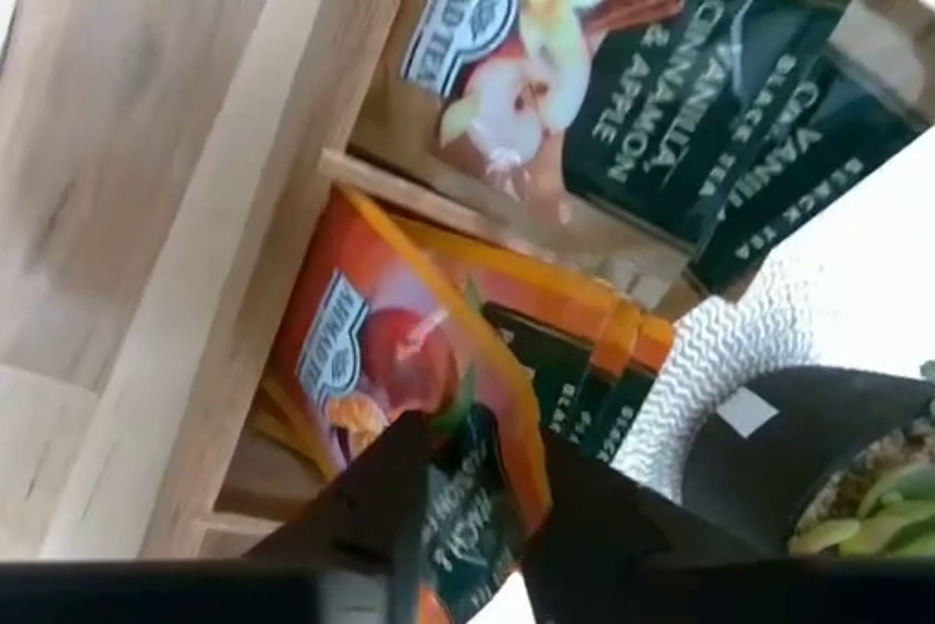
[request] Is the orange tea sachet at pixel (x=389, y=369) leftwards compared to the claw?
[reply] Yes.
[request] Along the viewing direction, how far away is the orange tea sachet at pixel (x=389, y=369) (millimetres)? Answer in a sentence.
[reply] The orange tea sachet at pixel (x=389, y=369) sits 101 millimeters from the camera.
